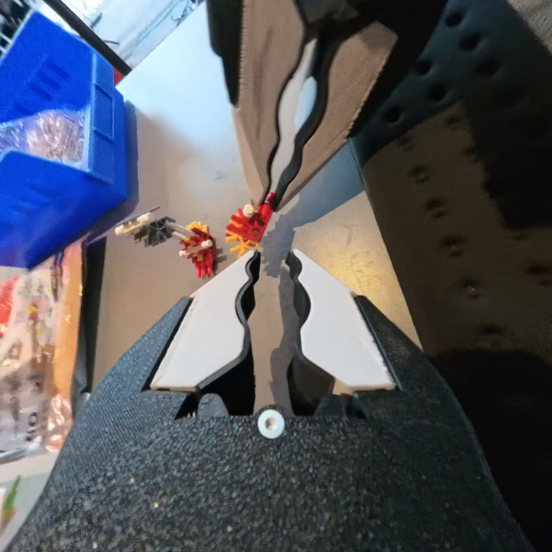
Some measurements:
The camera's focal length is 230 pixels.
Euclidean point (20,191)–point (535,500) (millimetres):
427
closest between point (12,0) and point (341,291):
point (341,291)
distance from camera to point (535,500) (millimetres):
87
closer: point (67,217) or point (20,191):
point (20,191)
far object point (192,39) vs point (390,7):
point (192,39)
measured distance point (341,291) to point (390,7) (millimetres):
112
